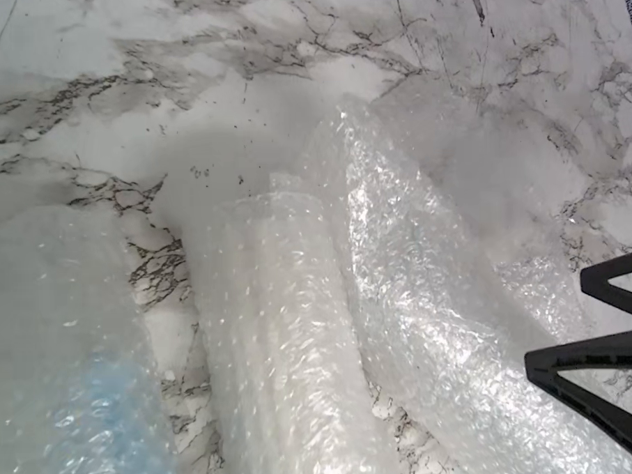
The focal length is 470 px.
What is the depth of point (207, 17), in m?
0.272
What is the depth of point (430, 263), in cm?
24.0
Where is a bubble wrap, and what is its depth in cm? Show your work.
Pixel: (306, 446)
Endpoints: (227, 462), (384, 430)
Apparent size = √((384 − 227)² + (462 − 430)²) = 160 px
Physical size ≈ 7.1 cm
Depth = focal length × physical size ÷ apparent size = 470 × 7.1 ÷ 160 = 20.9 cm
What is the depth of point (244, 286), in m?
0.203
